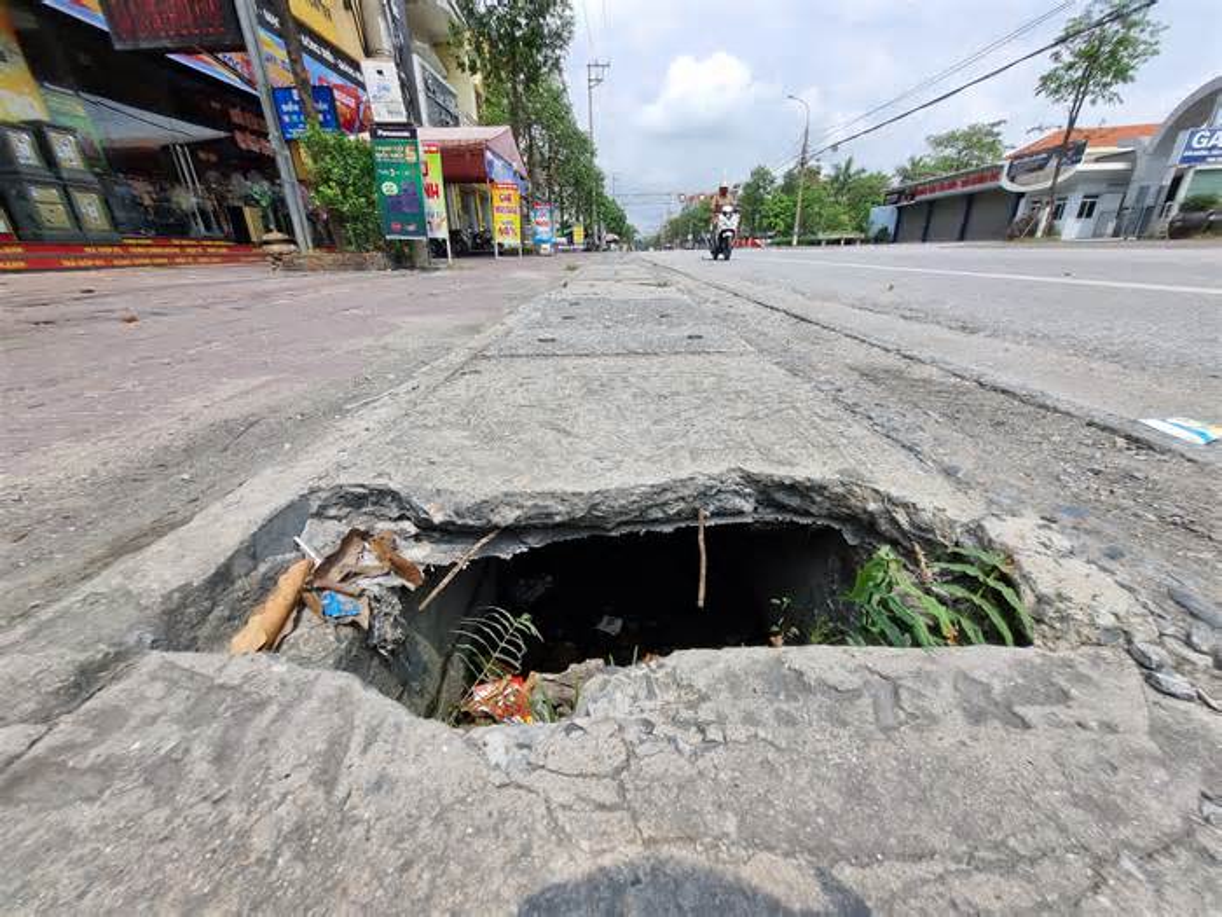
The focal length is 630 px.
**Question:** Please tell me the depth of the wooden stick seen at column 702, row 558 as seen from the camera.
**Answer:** It's about 0.645 metres away.

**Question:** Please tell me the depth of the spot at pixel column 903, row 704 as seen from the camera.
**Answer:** It's about 0.416 metres away.

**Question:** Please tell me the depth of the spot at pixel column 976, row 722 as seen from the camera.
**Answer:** It's about 0.404 metres away.

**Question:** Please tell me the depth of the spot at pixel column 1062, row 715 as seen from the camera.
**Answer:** It's about 0.408 metres away.

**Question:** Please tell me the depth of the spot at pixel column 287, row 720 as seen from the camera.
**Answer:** It's about 0.410 metres away.

